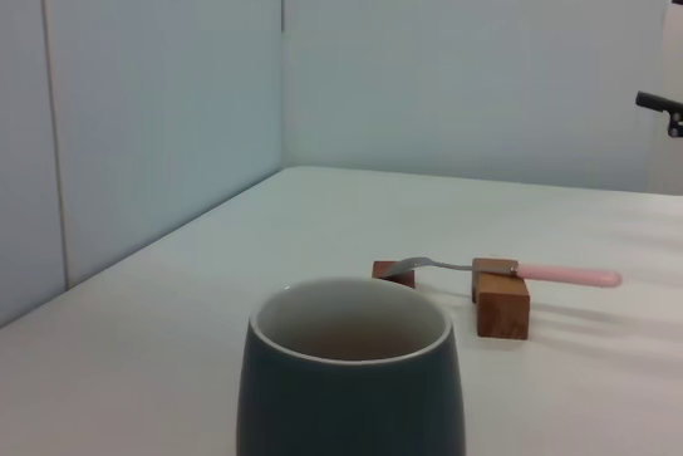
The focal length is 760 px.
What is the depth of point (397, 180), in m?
0.829
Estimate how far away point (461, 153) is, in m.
0.833
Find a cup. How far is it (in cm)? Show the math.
Position in the image: (350, 398)
Edge pixels: (241, 374), (460, 374)
Apparent size = 460 − 241 = 219 px
True size ≈ 8.0 cm
Distance = focal length × true size / apparent size = 760 × 8.0 / 219 = 27.8 cm
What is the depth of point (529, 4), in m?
0.767
